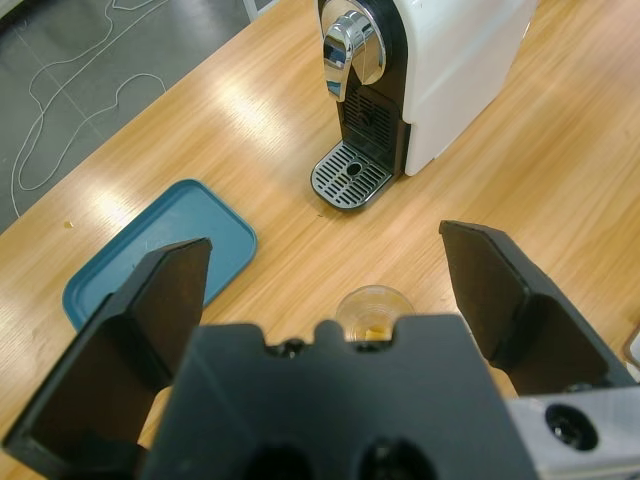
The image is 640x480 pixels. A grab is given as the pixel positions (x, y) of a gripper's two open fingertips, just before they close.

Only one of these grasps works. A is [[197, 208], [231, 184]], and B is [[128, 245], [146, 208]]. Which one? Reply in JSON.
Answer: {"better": "A", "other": "slips"}

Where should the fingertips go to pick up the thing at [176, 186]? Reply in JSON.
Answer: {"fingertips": [[134, 210], [141, 243]]}

